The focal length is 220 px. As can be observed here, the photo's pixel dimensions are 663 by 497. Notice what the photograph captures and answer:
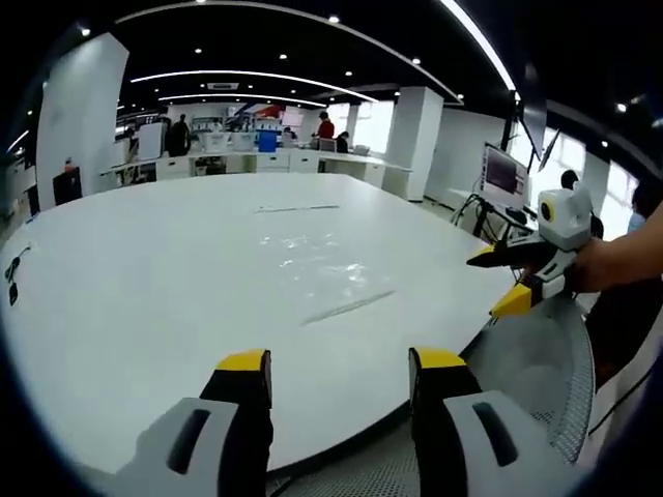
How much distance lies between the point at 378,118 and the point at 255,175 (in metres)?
5.268

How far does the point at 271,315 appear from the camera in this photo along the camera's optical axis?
27.3cm

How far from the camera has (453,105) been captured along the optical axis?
3.698 meters

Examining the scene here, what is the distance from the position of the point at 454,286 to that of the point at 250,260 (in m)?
0.405

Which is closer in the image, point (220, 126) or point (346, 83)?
point (346, 83)

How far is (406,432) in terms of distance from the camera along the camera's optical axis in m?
0.155

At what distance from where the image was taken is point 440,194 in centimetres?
449.6

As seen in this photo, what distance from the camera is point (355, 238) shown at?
0.528 metres

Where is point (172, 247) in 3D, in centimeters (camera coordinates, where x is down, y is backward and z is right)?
(-0.4, -35.2, -33.4)

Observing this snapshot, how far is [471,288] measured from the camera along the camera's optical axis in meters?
0.407

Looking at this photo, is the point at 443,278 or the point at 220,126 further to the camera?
the point at 220,126

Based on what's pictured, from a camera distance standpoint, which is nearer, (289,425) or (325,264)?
(289,425)

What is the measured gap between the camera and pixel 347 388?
197 millimetres

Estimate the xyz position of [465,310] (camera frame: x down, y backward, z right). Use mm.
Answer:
(110, -340, 233)

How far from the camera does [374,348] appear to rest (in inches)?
9.90

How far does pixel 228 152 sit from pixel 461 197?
2596mm

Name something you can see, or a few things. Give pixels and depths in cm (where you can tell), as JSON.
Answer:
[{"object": "clear plastic zip bag", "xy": [322, 271]}, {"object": "white table", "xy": [155, 299], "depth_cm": 23.3}]

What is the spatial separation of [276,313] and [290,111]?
21.754 ft
